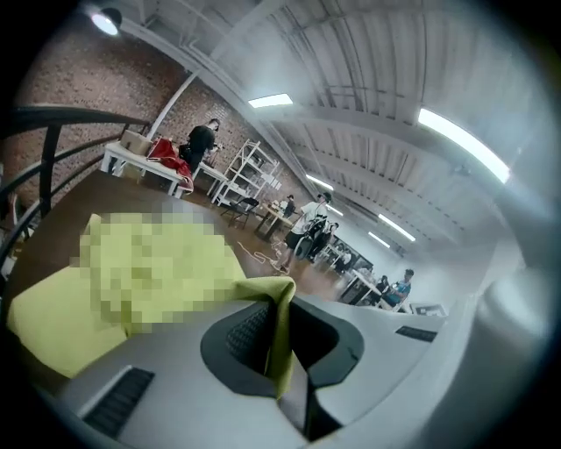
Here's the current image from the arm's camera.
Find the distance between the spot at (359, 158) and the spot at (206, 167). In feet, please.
11.7 feet

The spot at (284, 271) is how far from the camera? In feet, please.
8.2 feet

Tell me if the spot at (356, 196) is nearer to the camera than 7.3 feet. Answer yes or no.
No

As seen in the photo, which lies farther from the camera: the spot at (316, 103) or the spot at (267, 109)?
The spot at (267, 109)

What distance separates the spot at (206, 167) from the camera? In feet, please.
8.7 feet

